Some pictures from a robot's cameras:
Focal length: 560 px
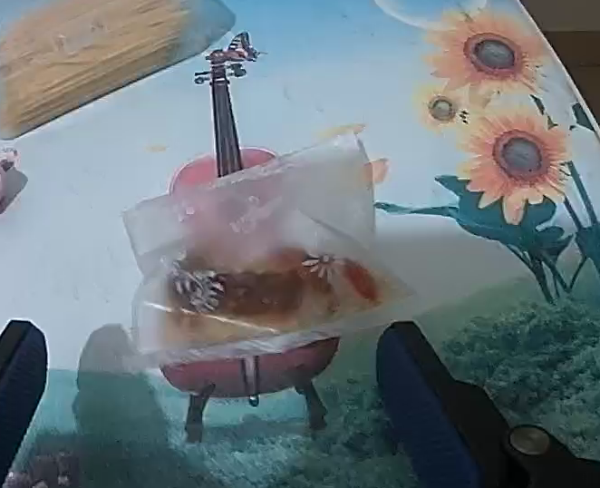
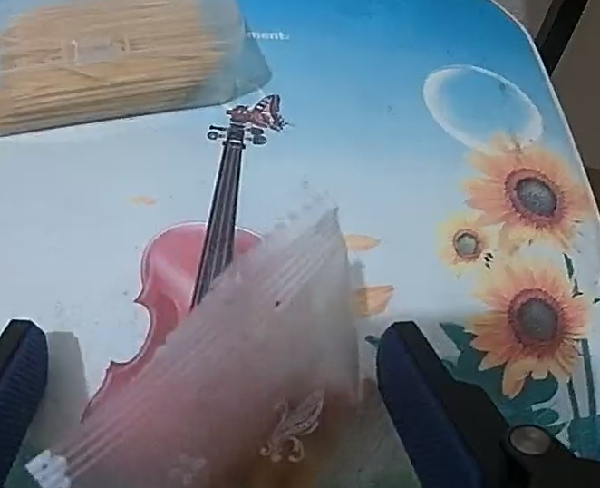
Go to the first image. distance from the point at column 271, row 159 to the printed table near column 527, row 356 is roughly 0.094 metres
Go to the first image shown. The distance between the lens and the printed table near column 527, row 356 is 0.133 metres.
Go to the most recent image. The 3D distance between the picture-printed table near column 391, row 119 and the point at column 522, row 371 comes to 0.094 metres.
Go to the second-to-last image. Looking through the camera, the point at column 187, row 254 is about 0.138 metres away.
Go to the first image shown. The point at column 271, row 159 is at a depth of 0.168 metres.
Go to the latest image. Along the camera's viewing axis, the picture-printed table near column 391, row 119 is 0.185 metres out.
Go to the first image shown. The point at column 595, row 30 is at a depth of 0.847 metres.
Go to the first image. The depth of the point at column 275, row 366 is 0.135 metres.
